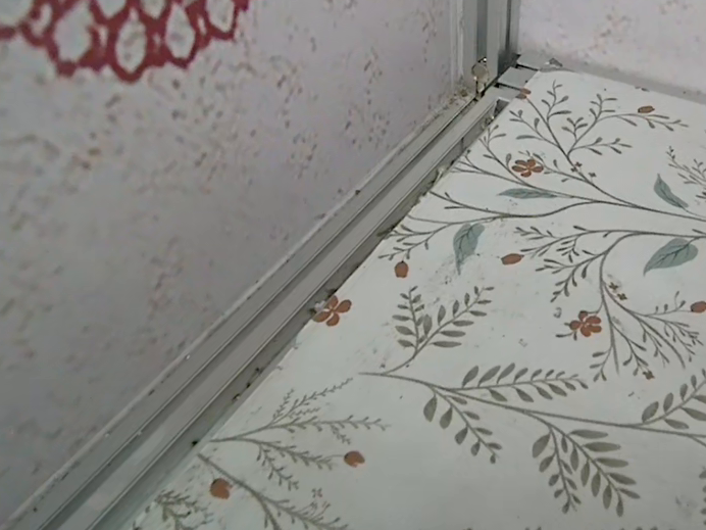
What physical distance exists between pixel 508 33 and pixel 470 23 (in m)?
0.03

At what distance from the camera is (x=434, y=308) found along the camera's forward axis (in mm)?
294

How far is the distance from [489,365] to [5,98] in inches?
7.32

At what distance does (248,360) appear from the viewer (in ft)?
1.00

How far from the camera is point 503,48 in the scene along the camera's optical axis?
0.47 metres

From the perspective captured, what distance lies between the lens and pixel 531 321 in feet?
0.92

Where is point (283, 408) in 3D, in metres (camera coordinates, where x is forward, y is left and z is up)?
(0.269, 0.023, -0.049)

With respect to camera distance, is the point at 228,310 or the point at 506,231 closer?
the point at 506,231

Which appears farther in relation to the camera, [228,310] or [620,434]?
[228,310]

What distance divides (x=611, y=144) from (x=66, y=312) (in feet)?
0.89

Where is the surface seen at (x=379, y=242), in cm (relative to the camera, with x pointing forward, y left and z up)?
(35.7, -1.5, 1.1)

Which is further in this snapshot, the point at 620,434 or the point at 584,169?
the point at 584,169

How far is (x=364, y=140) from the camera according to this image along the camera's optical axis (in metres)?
0.41

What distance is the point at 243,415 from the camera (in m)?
0.27

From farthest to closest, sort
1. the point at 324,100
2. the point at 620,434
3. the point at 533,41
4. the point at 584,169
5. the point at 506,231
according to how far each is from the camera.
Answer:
the point at 533,41 > the point at 324,100 > the point at 584,169 > the point at 506,231 > the point at 620,434

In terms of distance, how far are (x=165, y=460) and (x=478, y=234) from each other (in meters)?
0.16

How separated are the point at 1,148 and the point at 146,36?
0.210 feet

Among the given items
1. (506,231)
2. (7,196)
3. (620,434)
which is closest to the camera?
(620,434)

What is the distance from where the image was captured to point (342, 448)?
9.94 inches

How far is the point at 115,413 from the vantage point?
327mm

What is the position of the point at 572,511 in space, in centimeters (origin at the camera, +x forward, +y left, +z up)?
(22.1, -7.3, -7.6)

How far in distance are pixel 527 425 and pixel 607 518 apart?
0.04m

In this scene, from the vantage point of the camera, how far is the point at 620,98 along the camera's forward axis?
0.39 metres
